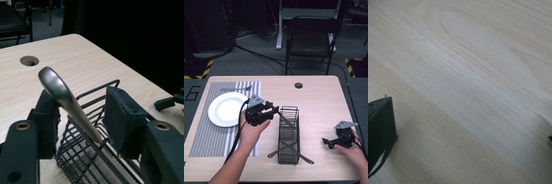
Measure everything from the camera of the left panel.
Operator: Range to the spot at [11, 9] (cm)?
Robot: The camera is 113.9 centimetres from the spot at [11, 9].
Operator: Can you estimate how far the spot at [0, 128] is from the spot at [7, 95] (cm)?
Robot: Estimated: 8.0 centimetres.
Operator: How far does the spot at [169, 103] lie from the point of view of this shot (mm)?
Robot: Estimated at 391 millimetres.
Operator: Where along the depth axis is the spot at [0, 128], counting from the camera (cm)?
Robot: Somewhere near 26.5 centimetres.
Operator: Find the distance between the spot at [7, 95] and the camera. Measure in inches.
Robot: 12.6 inches or so.
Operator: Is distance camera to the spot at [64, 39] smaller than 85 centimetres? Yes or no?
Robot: yes
